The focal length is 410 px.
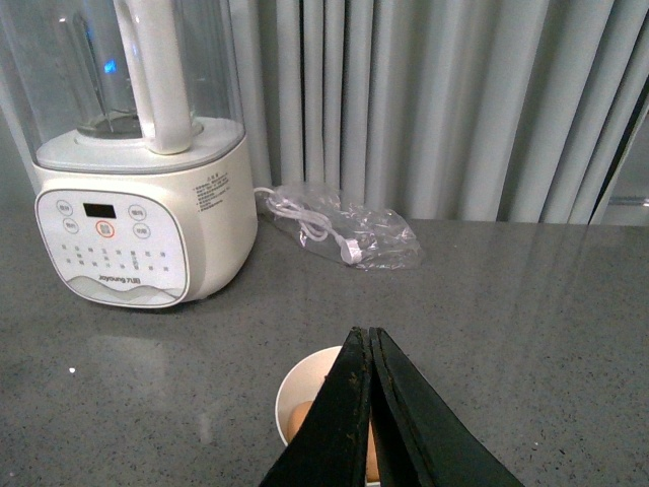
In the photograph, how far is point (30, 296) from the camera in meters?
0.47

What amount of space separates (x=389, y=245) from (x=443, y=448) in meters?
0.47

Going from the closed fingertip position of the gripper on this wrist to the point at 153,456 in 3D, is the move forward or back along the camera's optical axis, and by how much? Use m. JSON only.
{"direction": "forward", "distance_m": 0.206}

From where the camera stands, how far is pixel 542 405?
34.9cm

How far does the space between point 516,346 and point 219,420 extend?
0.972 feet

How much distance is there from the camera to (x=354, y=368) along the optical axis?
3.20 inches

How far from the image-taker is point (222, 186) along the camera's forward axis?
406 mm

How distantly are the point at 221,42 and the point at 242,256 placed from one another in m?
0.25

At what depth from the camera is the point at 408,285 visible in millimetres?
499

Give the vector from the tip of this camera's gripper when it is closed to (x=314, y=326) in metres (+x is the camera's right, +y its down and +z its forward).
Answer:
(-0.019, 0.060, 0.334)

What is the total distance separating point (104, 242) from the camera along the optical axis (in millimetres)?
388

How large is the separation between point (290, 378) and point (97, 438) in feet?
0.53

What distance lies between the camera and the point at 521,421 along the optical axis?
335 mm

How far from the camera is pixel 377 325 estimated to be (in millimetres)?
437

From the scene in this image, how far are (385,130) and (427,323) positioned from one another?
29.3 centimetres

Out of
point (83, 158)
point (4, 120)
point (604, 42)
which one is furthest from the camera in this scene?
point (4, 120)

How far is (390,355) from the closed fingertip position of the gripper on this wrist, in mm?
17

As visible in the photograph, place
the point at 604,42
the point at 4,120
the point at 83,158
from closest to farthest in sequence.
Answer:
the point at 83,158
the point at 604,42
the point at 4,120

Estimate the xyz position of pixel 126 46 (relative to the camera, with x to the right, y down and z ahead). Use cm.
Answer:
(-16.9, -17.3, 34.1)

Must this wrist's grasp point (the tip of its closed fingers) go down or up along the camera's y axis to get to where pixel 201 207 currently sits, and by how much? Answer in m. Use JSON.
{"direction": "up", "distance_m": 0.063}

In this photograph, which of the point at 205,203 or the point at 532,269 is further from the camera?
the point at 532,269

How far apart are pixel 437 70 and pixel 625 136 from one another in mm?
298

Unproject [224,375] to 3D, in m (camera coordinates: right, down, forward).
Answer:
(-0.093, 0.118, 0.374)

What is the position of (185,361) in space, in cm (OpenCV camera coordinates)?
(-13.5, 10.9, 38.9)

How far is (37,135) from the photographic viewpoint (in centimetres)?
42.4

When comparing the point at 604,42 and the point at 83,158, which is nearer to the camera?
the point at 83,158

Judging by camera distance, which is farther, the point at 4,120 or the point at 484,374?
the point at 4,120
